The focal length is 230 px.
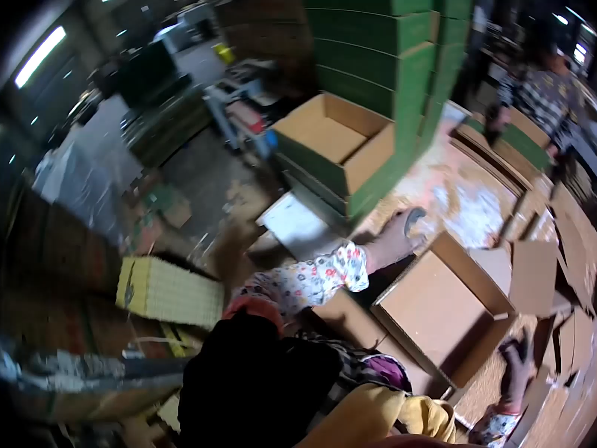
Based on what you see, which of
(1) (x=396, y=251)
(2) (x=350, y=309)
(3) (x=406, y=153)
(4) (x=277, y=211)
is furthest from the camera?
(4) (x=277, y=211)

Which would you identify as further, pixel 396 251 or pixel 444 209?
pixel 444 209

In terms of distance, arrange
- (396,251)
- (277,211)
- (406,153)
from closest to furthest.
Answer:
(396,251)
(406,153)
(277,211)

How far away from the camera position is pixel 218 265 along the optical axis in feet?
4.646

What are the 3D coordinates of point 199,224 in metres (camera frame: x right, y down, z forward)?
(-0.790, 0.001, 1.706)

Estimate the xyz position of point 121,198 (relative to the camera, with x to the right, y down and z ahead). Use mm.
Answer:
(-1767, -261, 1760)

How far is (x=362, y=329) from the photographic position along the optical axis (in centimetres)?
50.3

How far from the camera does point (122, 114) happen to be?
188.5 centimetres

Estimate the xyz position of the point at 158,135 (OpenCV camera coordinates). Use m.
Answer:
(-1.328, -0.826, 1.744)

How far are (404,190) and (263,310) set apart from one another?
69.9 cm

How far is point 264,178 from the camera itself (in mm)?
1606

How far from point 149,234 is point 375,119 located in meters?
1.345

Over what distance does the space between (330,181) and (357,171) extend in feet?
0.216

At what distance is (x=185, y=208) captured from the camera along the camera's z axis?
1.672 meters

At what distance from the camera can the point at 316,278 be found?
0.338m

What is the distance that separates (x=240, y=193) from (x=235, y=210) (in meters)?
0.139

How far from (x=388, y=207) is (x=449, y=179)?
0.327 meters

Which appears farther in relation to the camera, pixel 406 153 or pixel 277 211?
pixel 277 211

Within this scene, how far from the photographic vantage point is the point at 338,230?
69.9 centimetres

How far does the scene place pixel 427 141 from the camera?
0.748m

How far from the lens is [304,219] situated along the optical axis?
0.769 meters

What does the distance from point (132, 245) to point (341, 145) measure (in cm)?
132.2

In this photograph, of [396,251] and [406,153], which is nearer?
[396,251]
